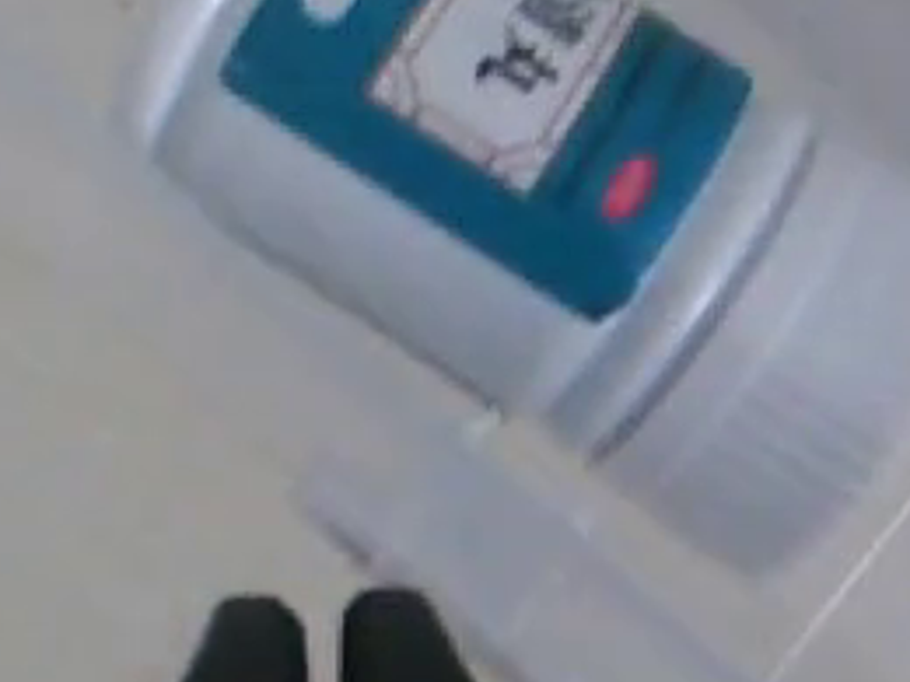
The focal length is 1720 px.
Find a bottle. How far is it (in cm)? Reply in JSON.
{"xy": [393, 92], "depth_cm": 14.1}
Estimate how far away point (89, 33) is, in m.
0.327
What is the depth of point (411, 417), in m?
0.316
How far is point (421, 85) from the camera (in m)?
0.141
